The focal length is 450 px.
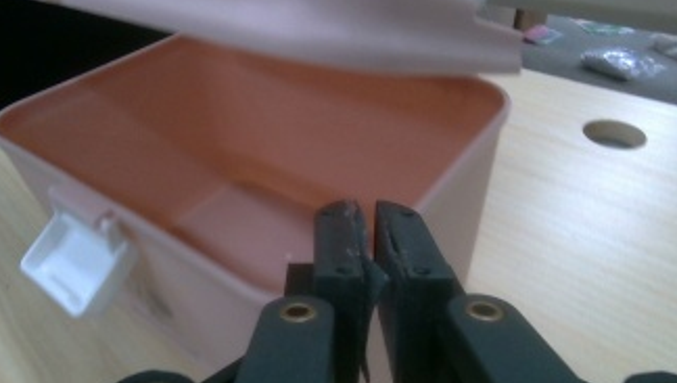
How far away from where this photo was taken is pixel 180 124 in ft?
1.020

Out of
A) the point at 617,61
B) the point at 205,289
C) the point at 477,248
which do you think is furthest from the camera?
the point at 617,61

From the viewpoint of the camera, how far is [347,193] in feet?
1.022

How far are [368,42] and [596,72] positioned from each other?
2.112m

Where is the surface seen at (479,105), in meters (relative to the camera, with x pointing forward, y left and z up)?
(0.213, -0.065, 0.039)

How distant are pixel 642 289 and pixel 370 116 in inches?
7.62

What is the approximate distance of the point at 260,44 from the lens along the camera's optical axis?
0.350 ft

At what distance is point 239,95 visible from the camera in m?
0.325

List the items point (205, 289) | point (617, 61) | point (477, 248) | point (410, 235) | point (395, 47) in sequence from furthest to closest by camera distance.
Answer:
point (617, 61) → point (477, 248) → point (205, 289) → point (395, 47) → point (410, 235)

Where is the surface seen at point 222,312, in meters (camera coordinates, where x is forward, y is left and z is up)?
(0.158, 0.041, -0.043)

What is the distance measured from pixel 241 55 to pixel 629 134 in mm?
350

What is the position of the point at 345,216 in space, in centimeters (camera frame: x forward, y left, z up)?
(10.7, -0.2, -0.6)

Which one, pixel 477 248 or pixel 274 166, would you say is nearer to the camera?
pixel 477 248

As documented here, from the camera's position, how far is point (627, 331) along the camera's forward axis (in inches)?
10.01

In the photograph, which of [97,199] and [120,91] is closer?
[97,199]

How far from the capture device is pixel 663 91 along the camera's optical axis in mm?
1746

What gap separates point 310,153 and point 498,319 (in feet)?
0.836

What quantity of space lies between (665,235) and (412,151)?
194 millimetres

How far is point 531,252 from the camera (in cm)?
30.3

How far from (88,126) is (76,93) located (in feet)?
0.068

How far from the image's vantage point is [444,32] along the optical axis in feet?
0.451

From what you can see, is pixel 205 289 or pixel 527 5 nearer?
pixel 205 289

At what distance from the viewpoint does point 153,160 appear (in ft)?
0.998
